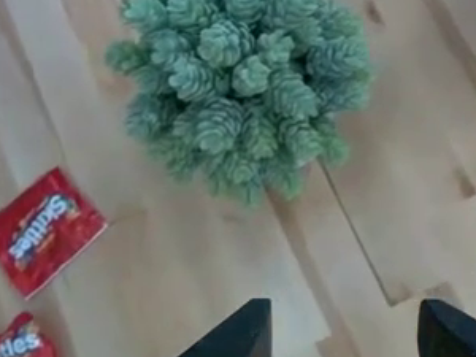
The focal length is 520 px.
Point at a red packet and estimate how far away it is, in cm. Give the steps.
Pixel: (35, 235)
Edge pixels: (0, 264), (85, 198)
Size in the image = √((85 − 0)² + (264 − 198)²) = 108 px
True size ≈ 8.4 cm
Distance from the camera = focal length × true size ÷ size in the image = 520 × 8.4 ÷ 108 = 40.4 cm
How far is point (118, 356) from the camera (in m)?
0.37
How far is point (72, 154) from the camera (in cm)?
39.9
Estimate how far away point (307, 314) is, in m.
0.36
